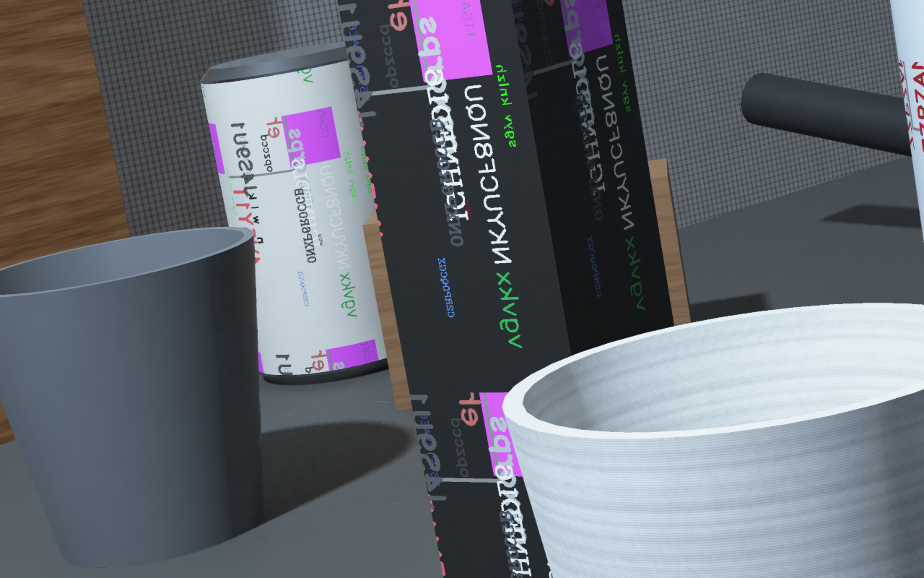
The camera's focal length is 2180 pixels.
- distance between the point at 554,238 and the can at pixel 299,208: 383 millimeters.
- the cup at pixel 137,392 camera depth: 606 millimeters.
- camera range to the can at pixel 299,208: 806 millimeters.
